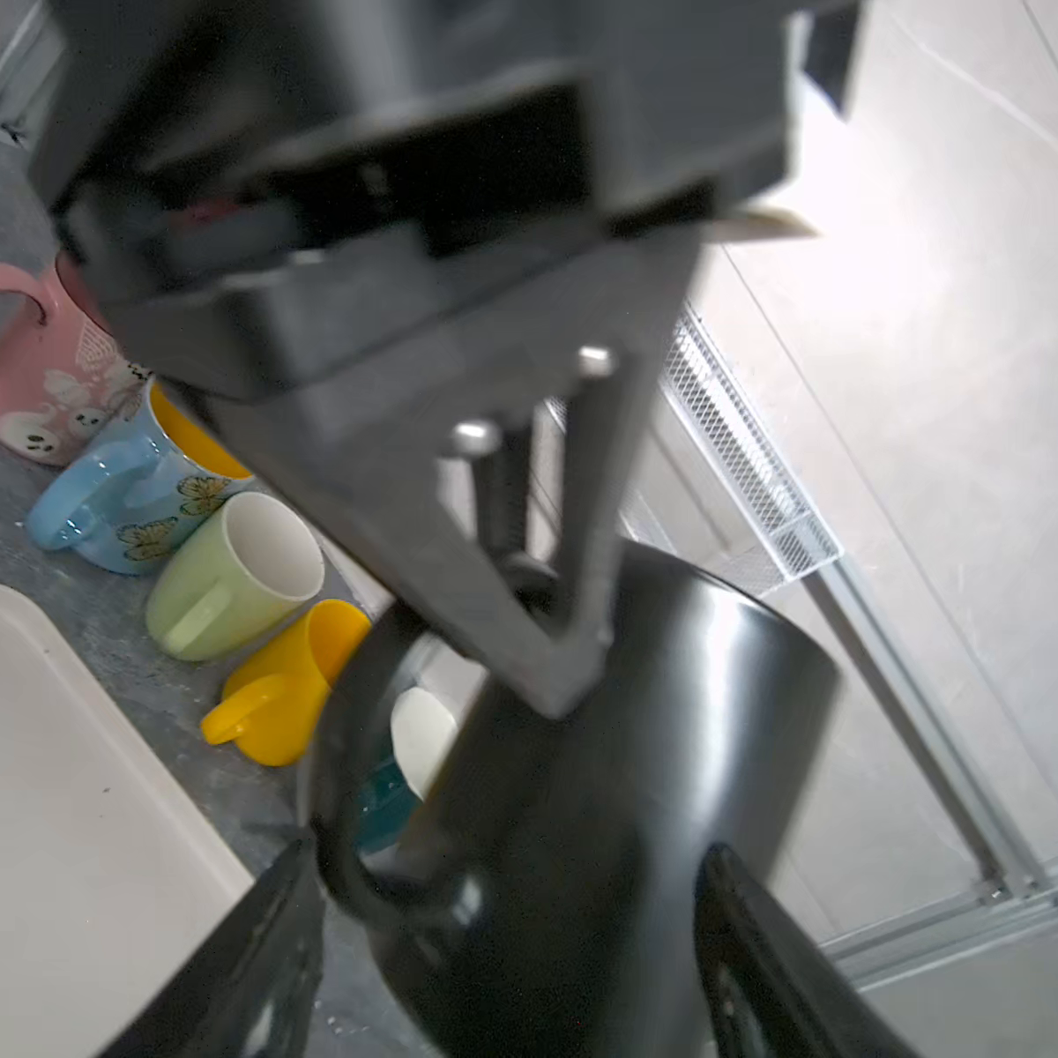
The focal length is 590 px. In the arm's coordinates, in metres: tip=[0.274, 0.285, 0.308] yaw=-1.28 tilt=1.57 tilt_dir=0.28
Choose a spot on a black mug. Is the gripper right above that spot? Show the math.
Black mug: at (524, 909)
Going straight down, the gripper lands at: (386, 933)
Gap right in the picture: about 0.018 m
Gap up in the picture: about 0.006 m
Picture right, in the arm's axes = (cos(yaw), sin(yaw)) = (cos(-1.28), sin(-1.28)) = (0.287, -0.958)
Picture up, in the arm's axes = (-sin(yaw), cos(yaw)) = (0.958, 0.287)
Move = gap right * picture right + gap up * picture up = 0.018 * (0.287, -0.958) + 0.006 * (0.958, 0.287) = (0.011, -0.016) m
New position = tip + move = (0.274, 0.285) + (0.011, -0.016) = (0.285, 0.269) m
Length of the move = sqrt(0.011^2 + (-0.016)^2) = 0.019 m
Lined up (within 0.02 m)? 0.019 < 0.02, so yes
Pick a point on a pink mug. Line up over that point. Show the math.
Pink mug: at (53, 380)
Going straight down, the gripper lands at: (386, 933)
Gap right in the picture: about -0.169 m
Gap up in the picture: about 0.308 m
Picture right, in the arm's axes = (cos(yaw), sin(yaw)) = (cos(-1.28), sin(-1.28)) = (0.287, -0.958)
Picture up, in the arm's axes = (-sin(yaw), cos(yaw)) = (0.958, 0.287)
Move = gap right * picture right + gap up * picture up = -0.169 * (0.287, -0.958) + 0.308 * (0.958, 0.287) = (0.247, 0.250) m
New position = tip + move = (0.274, 0.285) + (0.247, 0.250) = (0.521, 0.535) m
Length of the move = sqrt(0.247^2 + 0.250^2) = 0.351 m
Already lined up (within 0.02 m)? 0.351 >= 0.02, so no
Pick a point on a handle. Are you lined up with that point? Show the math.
Handle: at (65, 519)
Going straight down, the gripper lands at: (386, 933)
Gap right in the picture: about -0.104 m
Gap up in the picture: about 0.242 m
Picture right, in the arm's axes = (cos(yaw), sin(yaw)) = (cos(-1.28), sin(-1.28)) = (0.287, -0.958)
Picture up, in the arm's axes = (-sin(yaw), cos(yaw)) = (0.958, 0.287)
Move = gap right * picture right + gap up * picture up = -0.104 * (0.287, -0.958) + 0.242 * (0.958, 0.287) = (0.202, 0.169) m
New position = tip + move = (0.274, 0.285) + (0.202, 0.169) = (0.476, 0.454) m
Length of the move = sqrt(0.202^2 + 0.169^2) = 0.263 m
Lined up (within 0.02 m)? 0.263 >= 0.02, so no
